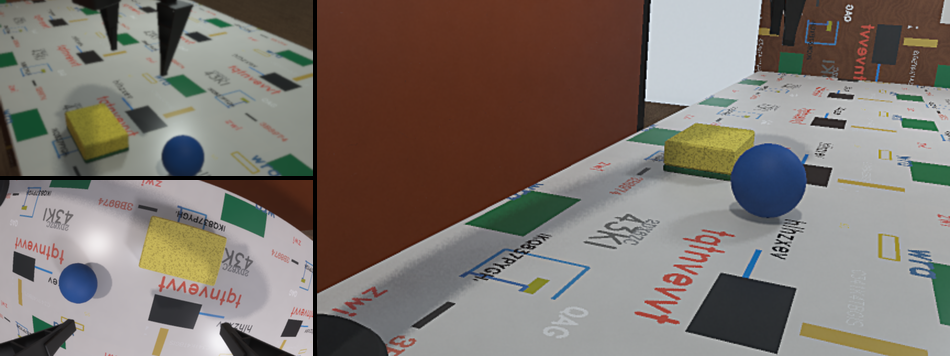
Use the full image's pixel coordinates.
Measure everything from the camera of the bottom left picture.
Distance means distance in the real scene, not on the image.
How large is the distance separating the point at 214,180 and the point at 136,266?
0.725 meters

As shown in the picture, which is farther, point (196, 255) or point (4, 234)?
point (4, 234)

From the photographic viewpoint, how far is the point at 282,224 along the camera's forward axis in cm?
20.7

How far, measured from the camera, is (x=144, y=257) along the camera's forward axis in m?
0.185

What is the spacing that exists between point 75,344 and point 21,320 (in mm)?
154

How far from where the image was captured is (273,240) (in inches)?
8.30

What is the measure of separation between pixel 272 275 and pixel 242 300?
0.076 metres

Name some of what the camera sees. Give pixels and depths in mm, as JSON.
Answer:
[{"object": "ball", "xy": [78, 283], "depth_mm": 166}, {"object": "sponge", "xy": [182, 251], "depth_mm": 184}]

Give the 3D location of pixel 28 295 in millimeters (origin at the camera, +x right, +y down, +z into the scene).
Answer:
(-257, 56, 224)

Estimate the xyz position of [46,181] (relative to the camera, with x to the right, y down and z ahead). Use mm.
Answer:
(-205, -161, 198)

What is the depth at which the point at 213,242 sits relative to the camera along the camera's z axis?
183mm

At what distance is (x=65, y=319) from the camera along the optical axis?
9.00 inches

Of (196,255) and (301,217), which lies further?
(301,217)

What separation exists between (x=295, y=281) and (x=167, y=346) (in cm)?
28.9

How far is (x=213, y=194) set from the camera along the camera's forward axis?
0.666 feet

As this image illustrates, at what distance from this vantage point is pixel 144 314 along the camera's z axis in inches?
8.89

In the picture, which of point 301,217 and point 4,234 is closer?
point 4,234

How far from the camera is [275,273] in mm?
218
